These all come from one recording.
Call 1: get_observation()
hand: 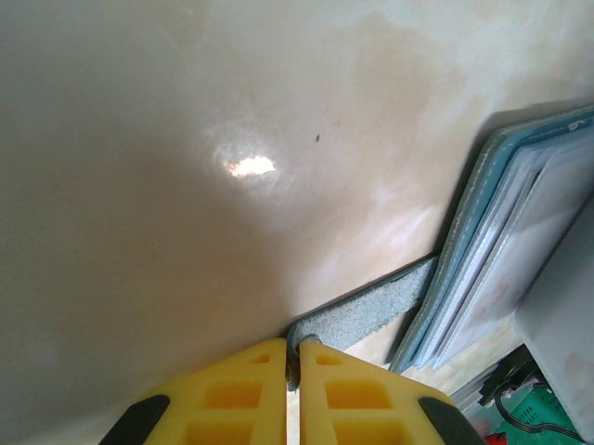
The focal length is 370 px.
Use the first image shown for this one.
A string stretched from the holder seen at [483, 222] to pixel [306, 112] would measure 2.7 in.
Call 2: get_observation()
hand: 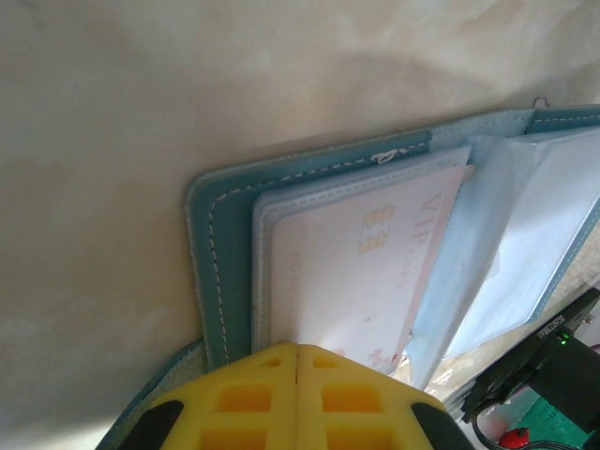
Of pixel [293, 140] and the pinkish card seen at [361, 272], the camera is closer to pixel [293, 140].
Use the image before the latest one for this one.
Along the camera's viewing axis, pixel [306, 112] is 2.3 in out.
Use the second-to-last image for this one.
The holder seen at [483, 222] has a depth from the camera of 4.0 in.
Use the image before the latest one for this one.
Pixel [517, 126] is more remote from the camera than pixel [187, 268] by 1.2 in.
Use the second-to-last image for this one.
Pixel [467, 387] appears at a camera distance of 11.7 in.
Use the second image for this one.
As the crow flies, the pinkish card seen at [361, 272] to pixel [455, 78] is 2.0 in.
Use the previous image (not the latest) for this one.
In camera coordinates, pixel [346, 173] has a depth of 2.8 in.
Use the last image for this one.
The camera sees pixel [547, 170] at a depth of 4.2 in.
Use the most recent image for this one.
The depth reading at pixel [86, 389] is 2.9 in.
